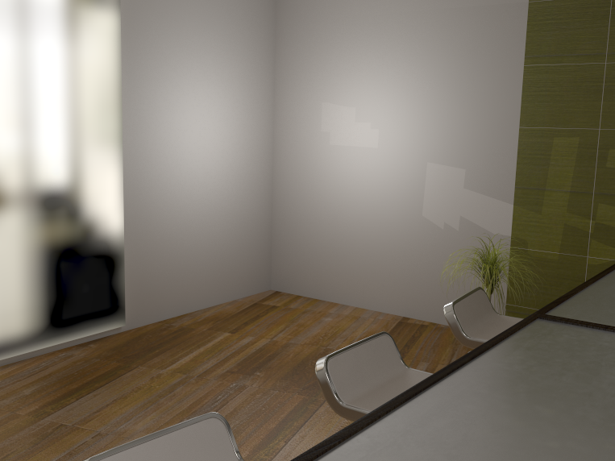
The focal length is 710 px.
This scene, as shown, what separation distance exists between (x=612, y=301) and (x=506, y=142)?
357 centimetres

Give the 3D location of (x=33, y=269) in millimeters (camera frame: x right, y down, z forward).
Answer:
(-1704, 243, 4368)

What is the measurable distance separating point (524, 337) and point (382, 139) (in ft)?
14.3

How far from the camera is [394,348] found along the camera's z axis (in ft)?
7.60

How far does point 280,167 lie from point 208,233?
0.97 metres

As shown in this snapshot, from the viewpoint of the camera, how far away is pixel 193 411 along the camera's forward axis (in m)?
3.72

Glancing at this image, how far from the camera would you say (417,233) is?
5538mm

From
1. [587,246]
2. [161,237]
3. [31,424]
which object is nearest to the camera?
[31,424]

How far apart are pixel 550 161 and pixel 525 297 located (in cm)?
96

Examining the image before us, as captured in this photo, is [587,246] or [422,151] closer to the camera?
[587,246]

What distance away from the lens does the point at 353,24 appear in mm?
5660

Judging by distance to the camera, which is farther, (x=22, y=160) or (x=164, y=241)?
(x=164, y=241)

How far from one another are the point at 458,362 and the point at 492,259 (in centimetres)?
296

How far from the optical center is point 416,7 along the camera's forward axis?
17.5 ft

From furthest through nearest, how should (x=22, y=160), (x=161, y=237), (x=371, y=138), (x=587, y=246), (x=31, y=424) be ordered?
(x=371, y=138), (x=161, y=237), (x=587, y=246), (x=22, y=160), (x=31, y=424)

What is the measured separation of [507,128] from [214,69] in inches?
87.9

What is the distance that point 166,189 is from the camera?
525 cm

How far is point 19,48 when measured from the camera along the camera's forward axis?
4132 millimetres

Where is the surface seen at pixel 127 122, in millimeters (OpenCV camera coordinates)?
(-1240, -742, 4885)

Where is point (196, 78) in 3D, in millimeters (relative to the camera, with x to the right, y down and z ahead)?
(-841, -1148, 5381)

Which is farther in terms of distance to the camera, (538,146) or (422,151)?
(422,151)

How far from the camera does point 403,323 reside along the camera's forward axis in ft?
18.0

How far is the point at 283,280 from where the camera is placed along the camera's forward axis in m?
6.35
